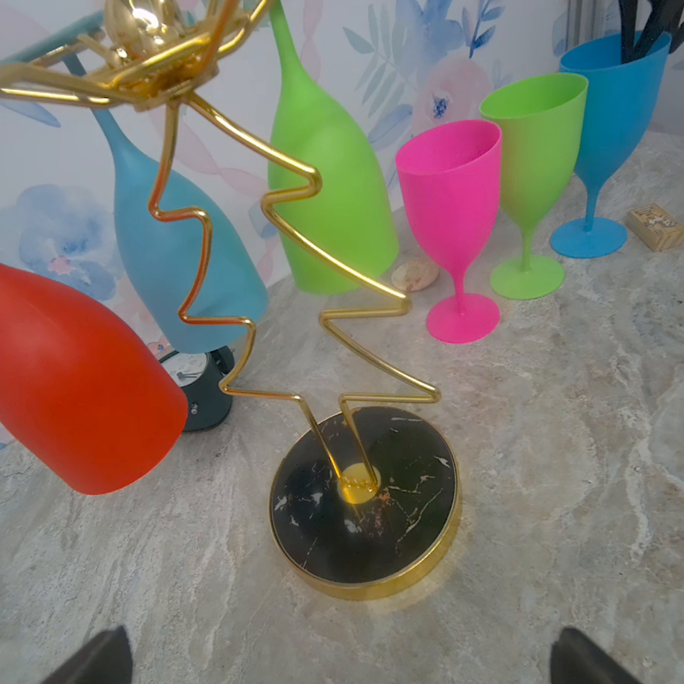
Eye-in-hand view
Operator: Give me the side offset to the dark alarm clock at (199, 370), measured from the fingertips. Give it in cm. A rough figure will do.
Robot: Looks like 14 cm left.
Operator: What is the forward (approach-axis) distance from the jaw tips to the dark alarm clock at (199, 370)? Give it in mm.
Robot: I'd say 358 mm.
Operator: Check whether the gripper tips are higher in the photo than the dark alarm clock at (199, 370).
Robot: No.
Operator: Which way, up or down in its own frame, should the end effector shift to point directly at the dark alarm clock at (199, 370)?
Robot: Move down.
